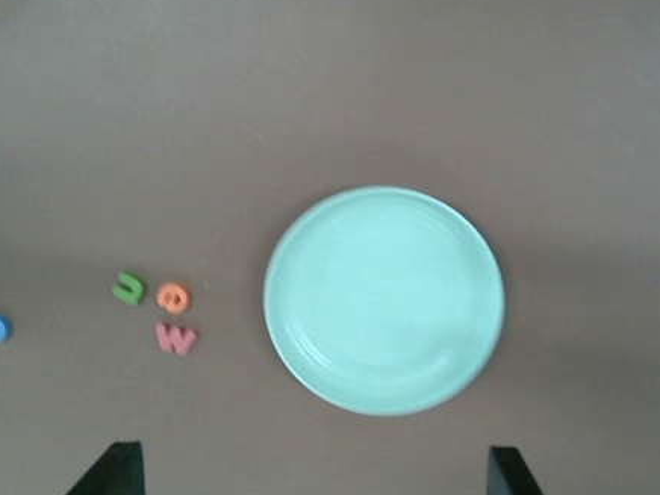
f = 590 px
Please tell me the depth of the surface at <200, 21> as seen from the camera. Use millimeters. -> 475
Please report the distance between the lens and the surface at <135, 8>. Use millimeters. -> 478
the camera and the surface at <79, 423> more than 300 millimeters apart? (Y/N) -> Y
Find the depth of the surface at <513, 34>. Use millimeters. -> 454
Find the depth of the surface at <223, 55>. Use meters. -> 0.480
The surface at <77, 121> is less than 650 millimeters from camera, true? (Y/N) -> Y
